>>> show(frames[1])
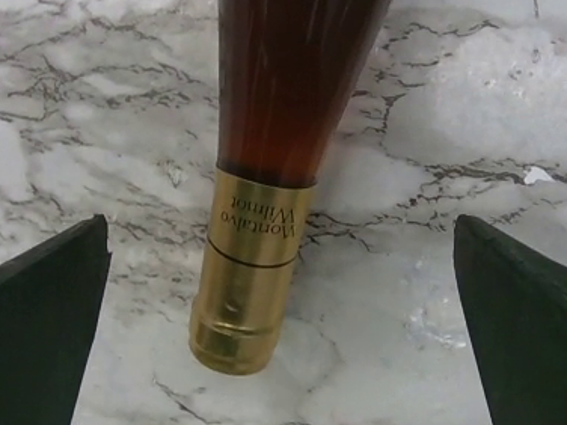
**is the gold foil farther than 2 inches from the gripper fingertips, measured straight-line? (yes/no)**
no

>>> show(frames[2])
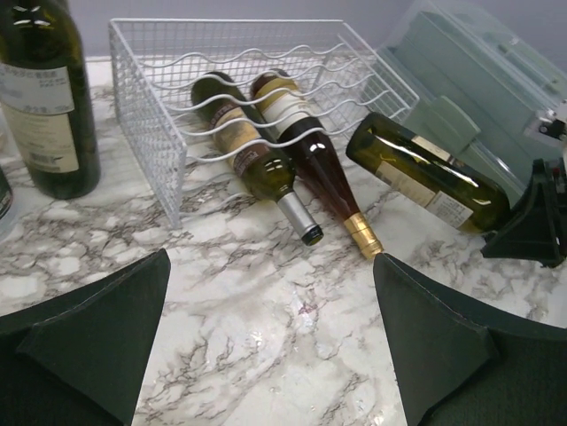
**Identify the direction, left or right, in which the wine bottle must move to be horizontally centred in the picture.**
left

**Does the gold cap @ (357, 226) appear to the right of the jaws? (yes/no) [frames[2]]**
yes

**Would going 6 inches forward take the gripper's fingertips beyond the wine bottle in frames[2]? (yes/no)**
no

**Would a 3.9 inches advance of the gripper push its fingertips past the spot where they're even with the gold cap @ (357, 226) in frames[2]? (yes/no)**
no

